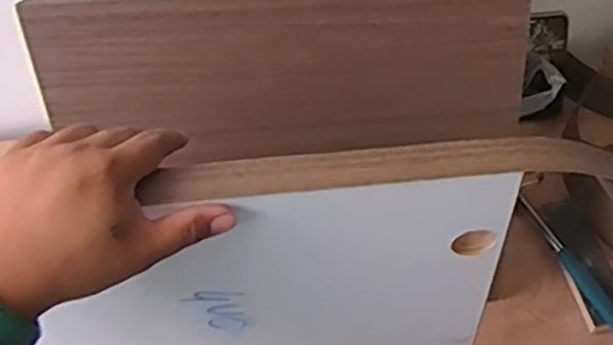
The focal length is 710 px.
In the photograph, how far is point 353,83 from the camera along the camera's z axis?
0.690m

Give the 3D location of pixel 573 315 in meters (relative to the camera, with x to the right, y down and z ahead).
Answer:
(0.328, 0.174, 0.861)

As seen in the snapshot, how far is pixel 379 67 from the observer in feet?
2.222

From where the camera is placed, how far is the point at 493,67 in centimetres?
68.1

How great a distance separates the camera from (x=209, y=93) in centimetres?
69.6

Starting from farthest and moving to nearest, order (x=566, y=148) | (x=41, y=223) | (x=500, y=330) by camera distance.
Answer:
(x=500, y=330) → (x=566, y=148) → (x=41, y=223)

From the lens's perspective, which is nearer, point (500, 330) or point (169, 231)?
point (169, 231)

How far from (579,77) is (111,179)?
2.482 feet

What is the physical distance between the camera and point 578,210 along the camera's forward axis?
898mm

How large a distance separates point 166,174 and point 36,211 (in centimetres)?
7.7

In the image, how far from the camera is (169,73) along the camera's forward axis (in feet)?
2.233

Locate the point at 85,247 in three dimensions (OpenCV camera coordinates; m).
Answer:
(-0.122, 0.040, 0.416)

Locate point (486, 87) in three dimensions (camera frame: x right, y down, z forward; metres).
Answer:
(0.183, -0.086, 0.695)

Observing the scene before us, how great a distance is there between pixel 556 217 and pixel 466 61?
1.088ft

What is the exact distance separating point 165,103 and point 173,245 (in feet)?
0.972

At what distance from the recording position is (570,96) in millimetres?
987

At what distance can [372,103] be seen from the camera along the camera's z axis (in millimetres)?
707

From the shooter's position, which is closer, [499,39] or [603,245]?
[499,39]

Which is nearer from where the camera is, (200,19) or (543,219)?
(200,19)

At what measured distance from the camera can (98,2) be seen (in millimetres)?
632

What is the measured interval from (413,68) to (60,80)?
33.4 cm

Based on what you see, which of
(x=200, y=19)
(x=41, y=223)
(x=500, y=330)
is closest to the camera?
(x=41, y=223)

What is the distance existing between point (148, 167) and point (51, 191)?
0.189 feet
